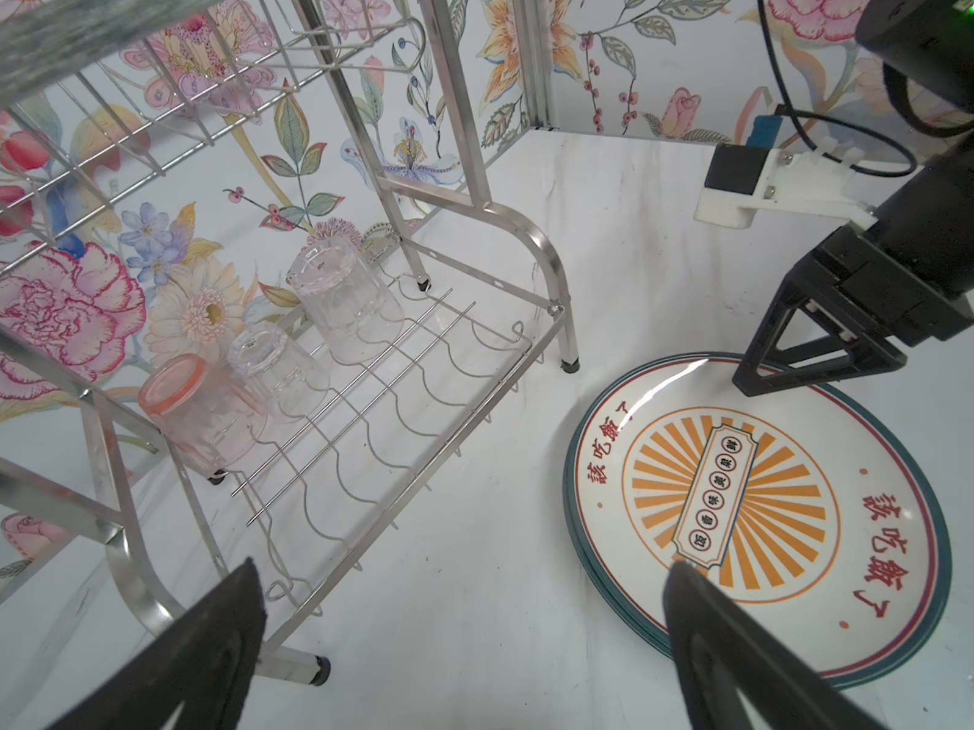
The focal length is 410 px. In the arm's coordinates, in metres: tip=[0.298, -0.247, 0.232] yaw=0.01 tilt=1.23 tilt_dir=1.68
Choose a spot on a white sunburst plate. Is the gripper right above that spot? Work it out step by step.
White sunburst plate: at (772, 487)
Going straight down, the gripper lands at: (557, 698)
Gap right in the image ≈ 0.162 m
Gap up in the image ≈ 0.097 m
Image right, in the arm's axes = (cos(yaw), sin(yaw)) = (cos(0.01), sin(0.01)) = (1.000, 0.010)
Image up, in the arm's axes = (-sin(yaw), cos(yaw)) = (-0.010, 1.000)
Move = gap right × image right + gap up × image up = 0.162 × (1.000, 0.010) + 0.097 × (-0.010, 1.000) = (0.161, 0.099) m
Goal = tip + move = (0.298, -0.247) + (0.161, 0.099) = (0.459, -0.148) m
Distance to move = √(0.161² + 0.099²) = 0.189 m
Lined up (within 0.02 m)? 0.189 ≥ 0.02, so no
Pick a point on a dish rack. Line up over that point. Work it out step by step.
Dish rack: at (362, 454)
Going straight down, the gripper lands at: (557, 698)
Gap right in the image ≈ -0.159 m
Gap up in the image ≈ 0.183 m
Image right, in the arm's axes = (cos(yaw), sin(yaw)) = (cos(0.01), sin(0.01)) = (1.000, 0.010)
Image up, in the arm's axes = (-sin(yaw), cos(yaw)) = (-0.010, 1.000)
Move = gap right × image right + gap up × image up = -0.159 × (1.000, 0.010) + 0.183 × (-0.010, 1.000) = (-0.161, 0.181) m
Goal = tip + move = (0.298, -0.247) + (-0.161, 0.181) = (0.137, -0.066) m
Distance to move = √((-0.161)² + 0.181²) = 0.242 m
Lined up before moving (within 0.02 m)? 0.242 ≥ 0.02, so no
